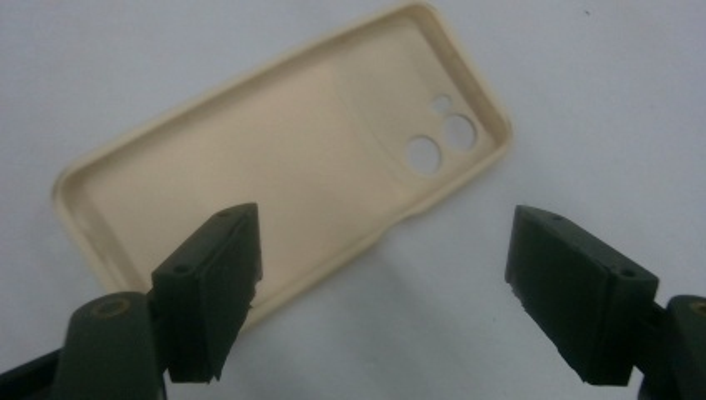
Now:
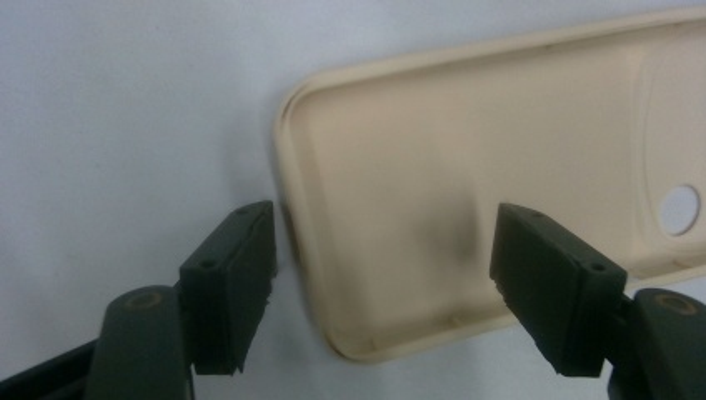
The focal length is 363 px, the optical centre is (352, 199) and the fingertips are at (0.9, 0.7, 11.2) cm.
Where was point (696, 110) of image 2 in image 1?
[395, 86]
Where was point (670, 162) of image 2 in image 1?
[396, 125]
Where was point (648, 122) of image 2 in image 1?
[363, 106]
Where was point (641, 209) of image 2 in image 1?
[392, 165]
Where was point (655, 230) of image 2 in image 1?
[410, 176]
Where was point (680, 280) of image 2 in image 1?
[441, 200]
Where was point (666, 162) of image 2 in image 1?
[394, 126]
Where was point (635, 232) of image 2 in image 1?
[394, 184]
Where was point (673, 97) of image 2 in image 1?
[372, 84]
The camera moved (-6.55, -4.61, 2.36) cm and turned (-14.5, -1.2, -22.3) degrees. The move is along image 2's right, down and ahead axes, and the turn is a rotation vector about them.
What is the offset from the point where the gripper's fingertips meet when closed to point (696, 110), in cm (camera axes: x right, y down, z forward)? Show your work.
Match in image 1: (395, 86)
Lens distortion: small
Corrected for the turn = (395, 86) rotated by (14.5, 1.2, 22.3) degrees = (471, 7)
Disparity in x = 471 − 696 = -225 px
Pixels from centre = 471 − 352 = 119 px
Depth = (focal length × move right − pixels from centre × move ahead) ÷ disparity = (363 × (-6.55) − 119 × 2.36) ÷ (-225) = (-2377.65 − 280.84) ÷ (-225) = -2658.49 ÷ (-225) = 11.8 cm
Right of the camera = (x − centre x) × depth ÷ focal length = (696 − 352) × 11.8 ÷ 363 = 11.2 cm
Down from the camera = (y − centre y) × depth ÷ focal length = (110 − 199) × 11.8 ÷ 363 = -2.9 cm
Offset = (right, down, depth) − fingertips = (11.2, -2.9, 11.8) − (0.9, 0.7, 11.2) = (10.3, -3.6, 0.6) cm
If I closed now, would that point be between the fingertips? no
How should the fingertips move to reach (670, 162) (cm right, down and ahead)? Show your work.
Match in image 1: (396, 125)
Lens distortion: small
Corrected for the turn = (396, 125) rotated by (14.5, 1.2, 22.3) degrees = (453, 51)
Disparity in x = 453 − 670 = -217 px
Pixels from centre = 453 − 352 = 101 px
Depth = (focal length × move right − pixels from centre × move ahead) ÷ disparity = (363 × (-6.55) − 101 × 2.36) ÷ (-217) = (-2377.65 − 238.36) ÷ (-217) = -2616.01 ÷ (-217) = 12.1 cm
Right of the camera = (x − centre x) × depth ÷ focal length = (670 − 352) × 12.1 ÷ 363 = 10.6 cm
Down from the camera = (y − centre y) × depth ÷ focal length = (162 − 199) × 12.1 ÷ 363 = -1.2 cm
Offset = (right, down, depth) − fingertips = (10.6, -1.2, 12.1) − (0.9, 0.7, 11.2) = (9.7, -1.9, 0.9) cm
If I closed now, would that point be between the fingertips? no
